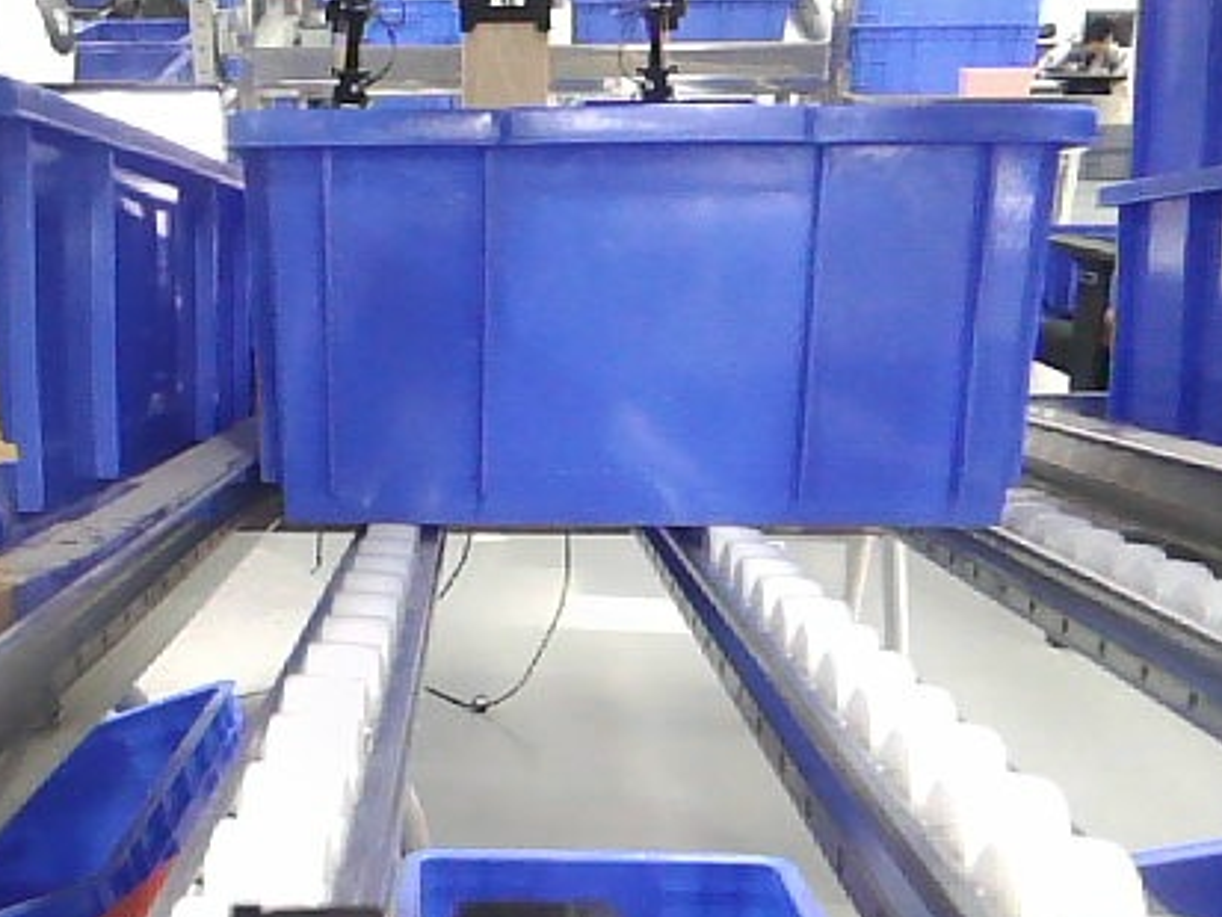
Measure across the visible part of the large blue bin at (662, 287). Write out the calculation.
Actual size ≈ 17.3 cm
Endpoints: (662, 109), (664, 526)
Size in pixels = √((664 − 662)² + (526 − 109)²) = 417 px
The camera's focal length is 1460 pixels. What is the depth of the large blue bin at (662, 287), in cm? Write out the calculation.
Distance = focal length × actual size / size in pixels = 1460 × 17.3 / 417 = 60.6 cm
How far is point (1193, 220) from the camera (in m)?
0.843
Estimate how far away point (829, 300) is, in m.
0.616
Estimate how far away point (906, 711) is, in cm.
39.6
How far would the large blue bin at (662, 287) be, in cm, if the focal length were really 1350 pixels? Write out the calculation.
Distance = focal length × actual size / size in pixels = 1350 × 17.3 / 417 = 56.0 cm
